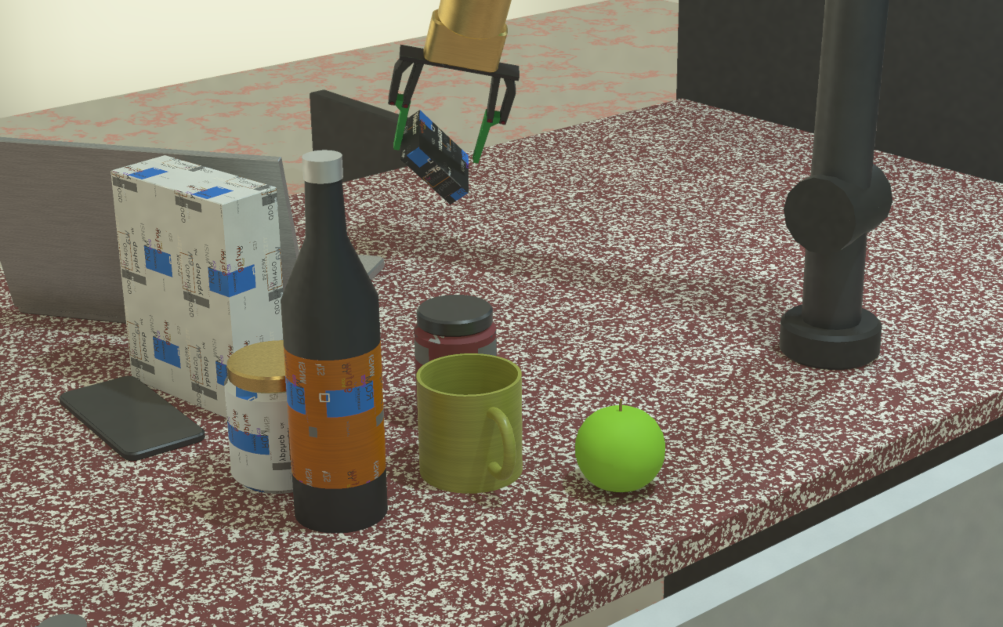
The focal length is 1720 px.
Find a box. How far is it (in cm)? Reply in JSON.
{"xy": [195, 273], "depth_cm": 153.7}
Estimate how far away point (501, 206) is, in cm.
212.6
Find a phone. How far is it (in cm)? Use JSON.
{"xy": [132, 418], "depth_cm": 155.5}
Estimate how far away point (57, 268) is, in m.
1.764
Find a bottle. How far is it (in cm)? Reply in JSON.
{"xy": [333, 367], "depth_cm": 131.7}
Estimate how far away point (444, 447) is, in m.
1.420
